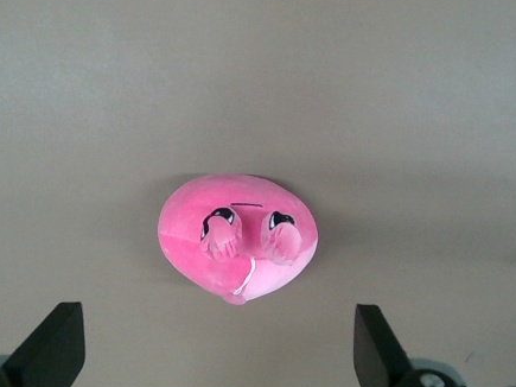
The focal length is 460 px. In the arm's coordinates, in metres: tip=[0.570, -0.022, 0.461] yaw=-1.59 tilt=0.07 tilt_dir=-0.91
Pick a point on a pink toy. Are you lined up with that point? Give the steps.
Pink toy: pixel (235, 233)
Spot straight below the gripper: (223, 199)
Offset right in the image ≈ 0.011 m
Offset up in the image ≈ -0.024 m
Image right, in the arm's axes = (cos(yaw), sin(yaw)) = (cos(-1.59), sin(-1.59)) = (-0.019, -1.000)
Image up, in the arm's axes = (-sin(yaw), cos(yaw)) = (1.000, -0.019)
Move = offset right × image right + offset up × image up = 0.011 × (-0.019, -1.000) + (-0.024) × (1.000, -0.019) = (-0.024, -0.011) m
Goal = tip + move = (0.570, -0.022) + (-0.024, -0.011) = (0.546, -0.033) m
Length of the move = √((-0.024)² + (-0.011)²) = 0.026 m
Lined up (within 0.02 m)? 0.026 ≥ 0.02, so no
